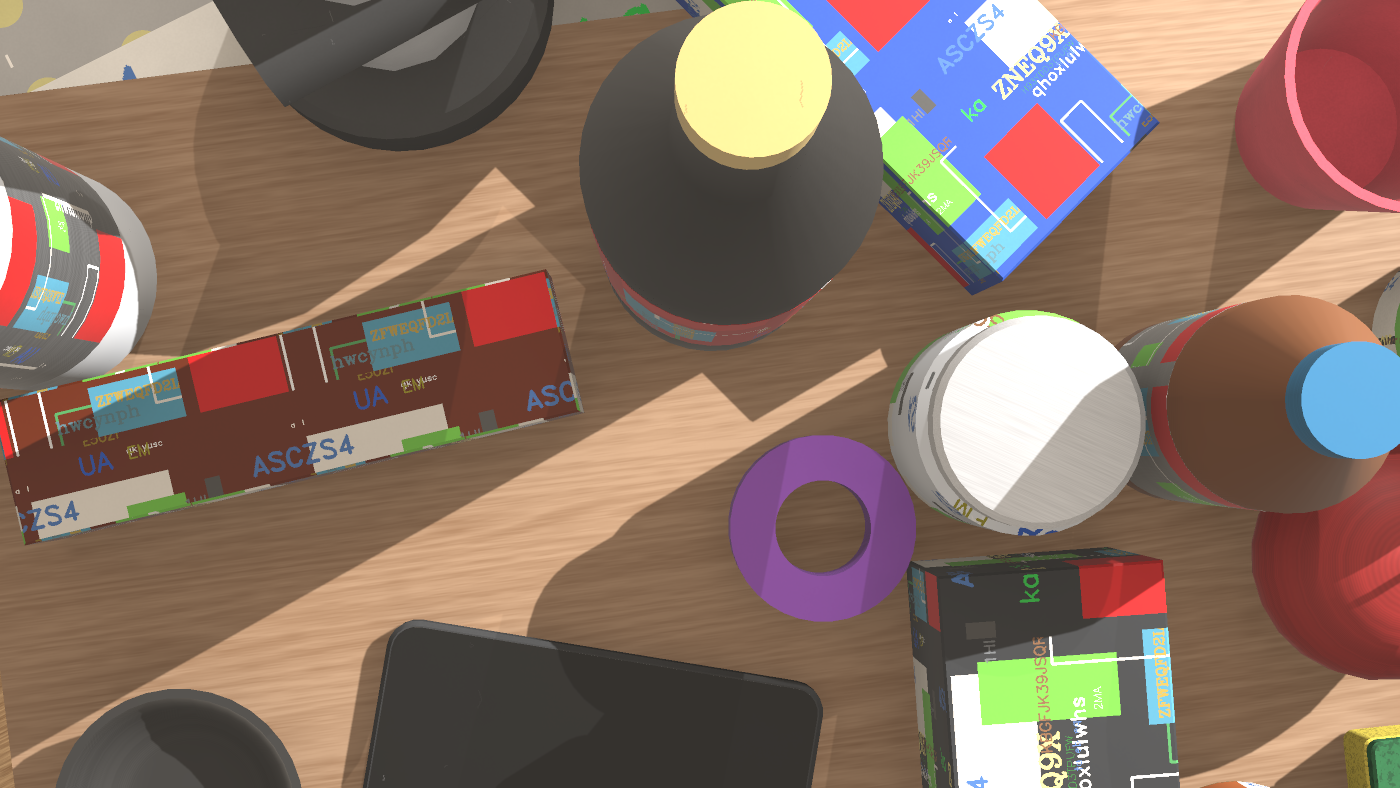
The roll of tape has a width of six centimetres.
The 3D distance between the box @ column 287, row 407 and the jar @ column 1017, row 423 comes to twenty-three centimetres.
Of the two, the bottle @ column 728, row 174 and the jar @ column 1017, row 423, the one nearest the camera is the bottle.
